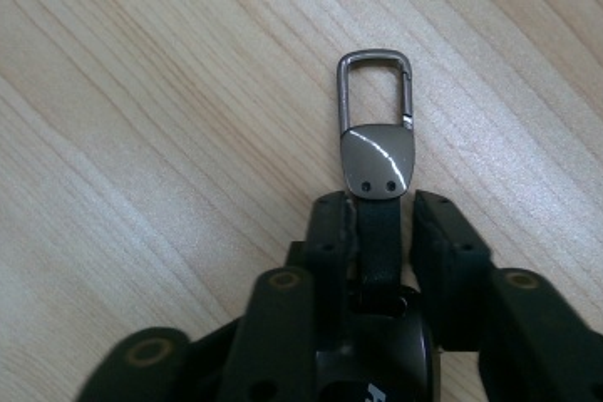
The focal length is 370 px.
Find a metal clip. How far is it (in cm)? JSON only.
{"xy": [376, 144], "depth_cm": 8.5}
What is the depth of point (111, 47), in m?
0.11
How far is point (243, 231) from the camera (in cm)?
11.2
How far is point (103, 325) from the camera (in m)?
0.11
